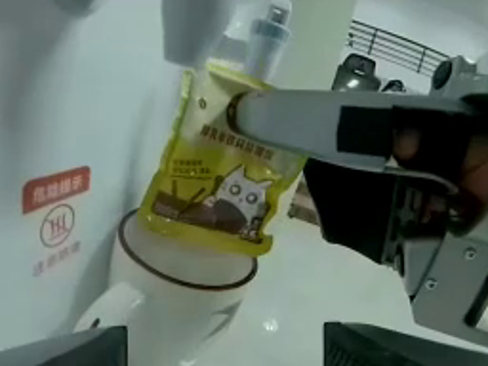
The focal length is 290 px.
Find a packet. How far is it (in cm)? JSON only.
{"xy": [218, 187], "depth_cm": 15.0}
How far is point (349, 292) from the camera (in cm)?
126.8
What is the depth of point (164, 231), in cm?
14.7
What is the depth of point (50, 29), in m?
0.075
